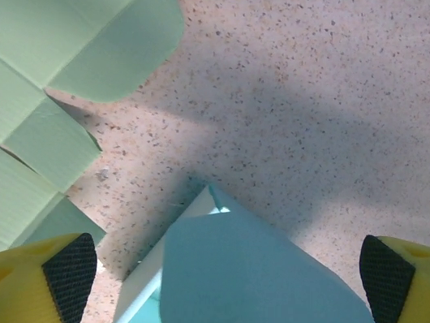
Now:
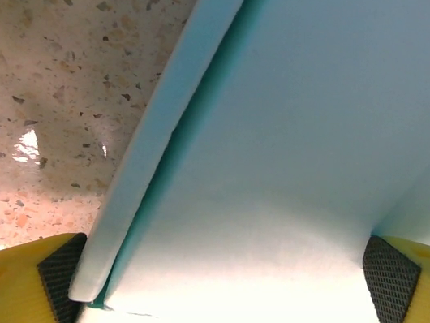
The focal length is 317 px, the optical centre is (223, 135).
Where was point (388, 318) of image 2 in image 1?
on the gripper
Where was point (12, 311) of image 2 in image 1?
on the gripper
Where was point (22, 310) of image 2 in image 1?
on the gripper
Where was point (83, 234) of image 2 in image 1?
on the gripper
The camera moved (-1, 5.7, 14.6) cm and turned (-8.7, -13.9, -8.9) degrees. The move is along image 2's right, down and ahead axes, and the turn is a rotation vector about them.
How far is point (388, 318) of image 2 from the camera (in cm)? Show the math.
Match in image 1: it moves with the camera, so can't triangulate
Depth: about 8.1 cm
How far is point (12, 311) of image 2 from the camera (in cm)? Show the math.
Match in image 1: it moves with the camera, so can't triangulate
Depth: about 6.1 cm
